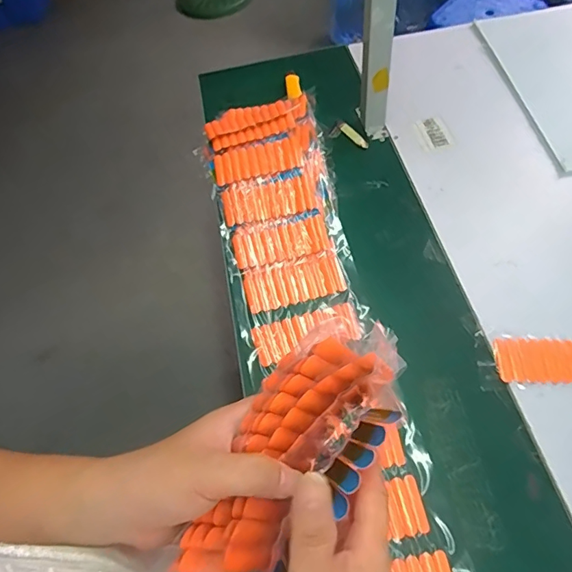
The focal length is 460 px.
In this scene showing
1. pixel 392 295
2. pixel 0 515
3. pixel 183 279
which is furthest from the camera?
pixel 183 279

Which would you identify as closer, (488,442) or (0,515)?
(0,515)

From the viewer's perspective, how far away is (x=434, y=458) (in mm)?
583

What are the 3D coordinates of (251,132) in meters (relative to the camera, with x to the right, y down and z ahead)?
(-0.063, -0.278, 0.839)

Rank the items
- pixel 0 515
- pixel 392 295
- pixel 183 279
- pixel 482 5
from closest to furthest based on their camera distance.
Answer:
pixel 0 515
pixel 392 295
pixel 482 5
pixel 183 279

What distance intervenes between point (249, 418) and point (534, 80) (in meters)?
0.987

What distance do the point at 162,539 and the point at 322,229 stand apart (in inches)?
22.27

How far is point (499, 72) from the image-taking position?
3.196 ft

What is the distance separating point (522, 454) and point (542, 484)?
38mm

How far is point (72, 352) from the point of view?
1.933 metres

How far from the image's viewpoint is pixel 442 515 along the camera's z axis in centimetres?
55.2

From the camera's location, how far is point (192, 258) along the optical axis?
1873mm

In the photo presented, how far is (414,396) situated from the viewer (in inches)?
24.71

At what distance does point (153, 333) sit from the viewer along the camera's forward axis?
1908 mm

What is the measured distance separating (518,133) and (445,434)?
1.941ft

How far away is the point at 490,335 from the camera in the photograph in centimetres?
65.0

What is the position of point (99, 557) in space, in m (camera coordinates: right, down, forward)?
(-0.112, 0.164, 0.283)

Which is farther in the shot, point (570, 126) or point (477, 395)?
point (570, 126)

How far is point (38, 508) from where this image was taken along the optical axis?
11.06 inches

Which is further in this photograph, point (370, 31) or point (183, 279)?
point (183, 279)

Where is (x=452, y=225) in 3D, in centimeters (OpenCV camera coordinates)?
(28.5, -10.5, 79.0)

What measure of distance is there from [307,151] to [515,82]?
49.5 centimetres

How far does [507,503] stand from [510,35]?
3.281 feet
